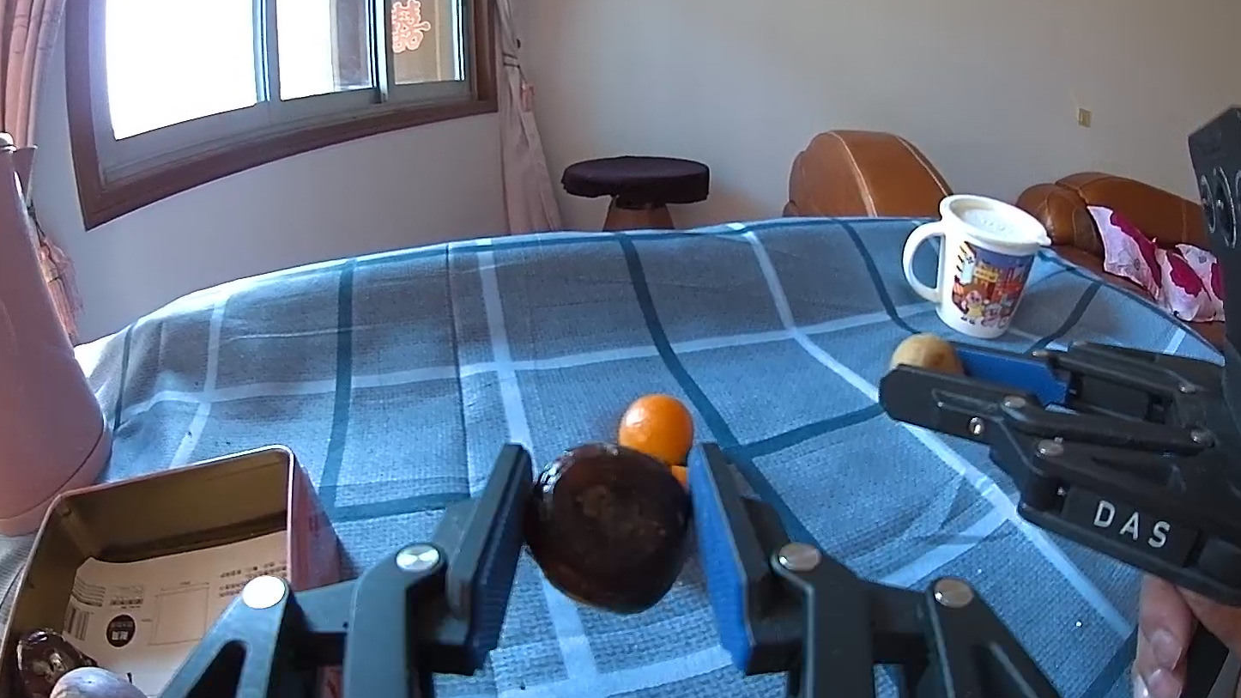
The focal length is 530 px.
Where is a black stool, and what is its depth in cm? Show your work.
Location: (640, 185)
Edges: (567, 192), (707, 192)
Apparent size = 707 - 567 = 140 px
Physical size ≈ 55.6 cm
Depth = focal length × physical size / apparent size = 530 × 55.6 / 140 = 210.5 cm
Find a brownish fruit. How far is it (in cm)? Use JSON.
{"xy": [607, 518], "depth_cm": 10.5}
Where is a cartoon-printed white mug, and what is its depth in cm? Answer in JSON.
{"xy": [993, 244], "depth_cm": 31.6}
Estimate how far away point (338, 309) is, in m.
0.33
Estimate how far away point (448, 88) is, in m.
1.94
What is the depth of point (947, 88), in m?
1.90
